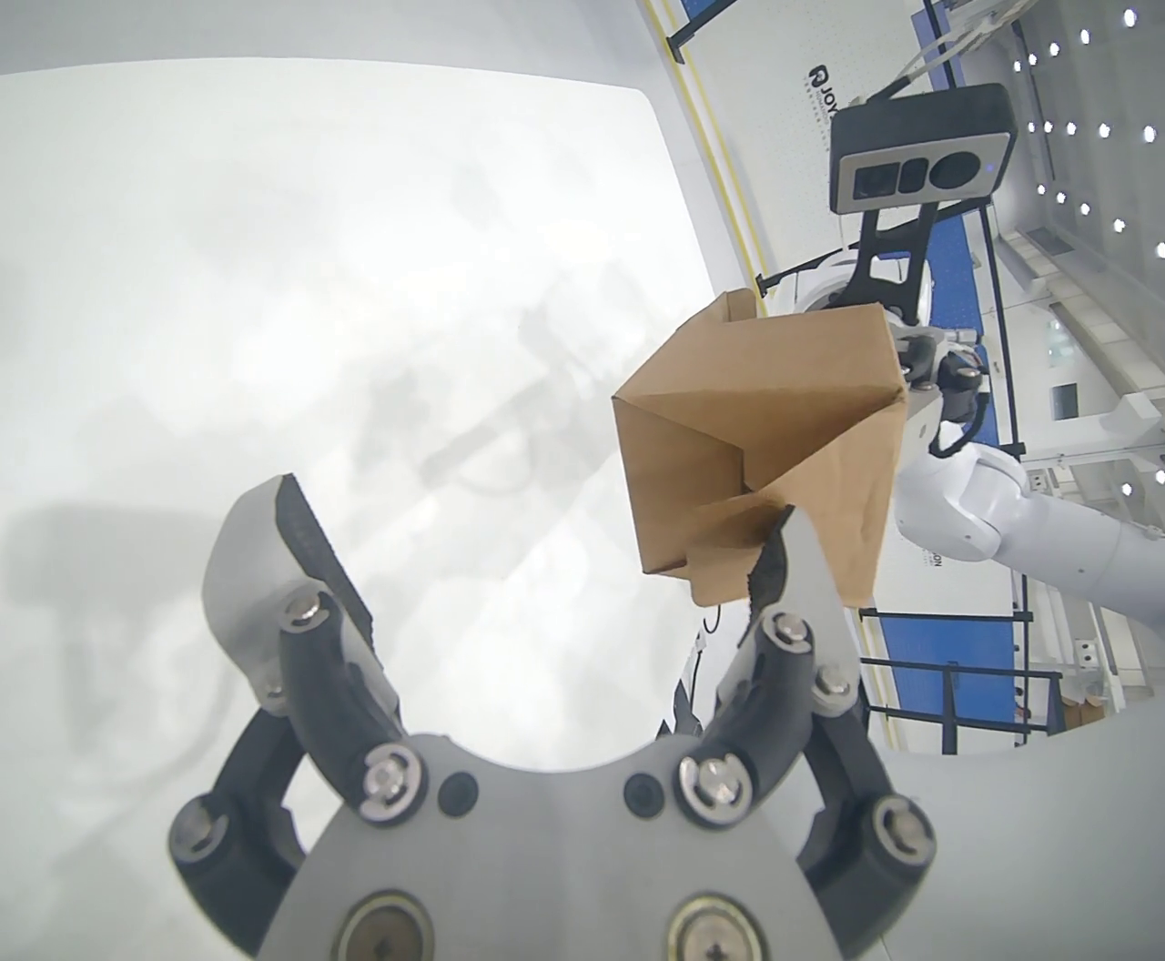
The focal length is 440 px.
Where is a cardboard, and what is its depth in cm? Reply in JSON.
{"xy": [750, 415], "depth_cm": 13.0}
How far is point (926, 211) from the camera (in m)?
0.200
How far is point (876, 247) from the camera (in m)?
0.226
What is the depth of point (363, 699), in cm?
6.9
